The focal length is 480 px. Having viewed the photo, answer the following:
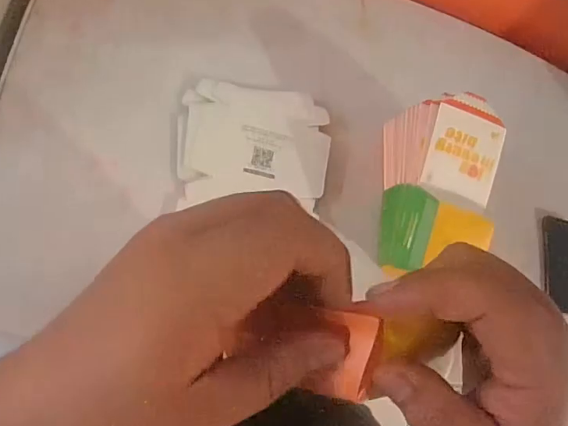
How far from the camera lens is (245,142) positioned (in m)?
0.636

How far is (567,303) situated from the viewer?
0.746m

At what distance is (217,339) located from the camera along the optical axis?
16.2 cm

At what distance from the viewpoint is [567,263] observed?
0.757 metres

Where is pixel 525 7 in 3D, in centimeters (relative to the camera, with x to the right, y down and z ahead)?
(54.1, -47.2, 89.0)

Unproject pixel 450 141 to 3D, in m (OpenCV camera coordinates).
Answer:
(0.210, -0.095, 0.575)

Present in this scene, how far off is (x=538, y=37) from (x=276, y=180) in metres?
0.718

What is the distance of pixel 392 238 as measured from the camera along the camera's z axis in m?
0.614

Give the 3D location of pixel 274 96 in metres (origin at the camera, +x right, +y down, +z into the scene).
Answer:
(-0.010, -0.165, 0.667)

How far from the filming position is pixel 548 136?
81.9cm

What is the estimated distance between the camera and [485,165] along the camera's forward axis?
58.9 centimetres

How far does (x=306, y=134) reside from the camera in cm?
65.9

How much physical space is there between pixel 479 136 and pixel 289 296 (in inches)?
19.72

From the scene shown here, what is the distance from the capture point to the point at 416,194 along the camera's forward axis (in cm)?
58.6
